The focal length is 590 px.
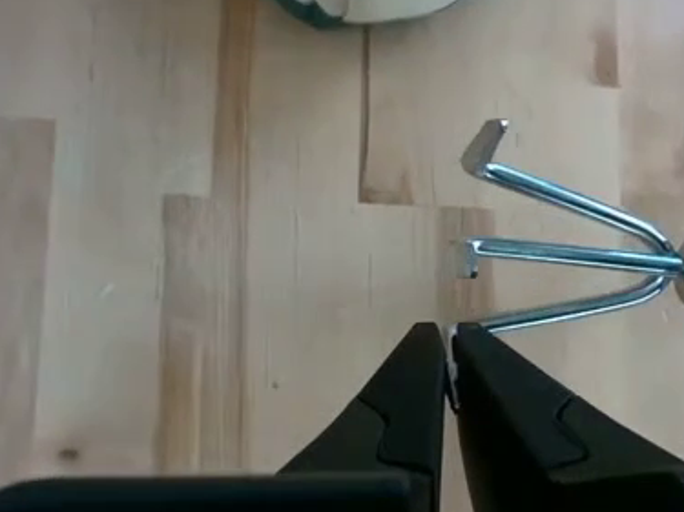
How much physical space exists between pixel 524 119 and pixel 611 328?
0.07 meters

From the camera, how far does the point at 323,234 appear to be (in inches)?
7.12

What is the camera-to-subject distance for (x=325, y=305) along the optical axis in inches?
7.06

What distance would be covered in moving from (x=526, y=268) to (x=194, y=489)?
0.16 meters

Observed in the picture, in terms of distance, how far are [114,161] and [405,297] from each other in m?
0.09

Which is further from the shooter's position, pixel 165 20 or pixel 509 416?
pixel 165 20

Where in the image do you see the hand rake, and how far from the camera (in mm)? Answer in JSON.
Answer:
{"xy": [679, 270], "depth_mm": 116}

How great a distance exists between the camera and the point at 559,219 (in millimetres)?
186

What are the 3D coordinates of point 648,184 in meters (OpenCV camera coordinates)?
(0.103, -0.024, 0.190)

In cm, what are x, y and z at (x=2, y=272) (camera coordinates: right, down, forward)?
(-9.4, 0.5, 17.4)

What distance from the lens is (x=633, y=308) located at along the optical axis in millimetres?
186

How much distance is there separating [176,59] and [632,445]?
166 mm

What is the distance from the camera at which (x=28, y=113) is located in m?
0.18

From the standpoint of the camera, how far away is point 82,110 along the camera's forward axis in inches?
7.05

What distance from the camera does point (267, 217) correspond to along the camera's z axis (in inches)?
7.10

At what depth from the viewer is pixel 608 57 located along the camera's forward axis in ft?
0.63

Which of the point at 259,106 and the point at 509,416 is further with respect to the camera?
the point at 259,106
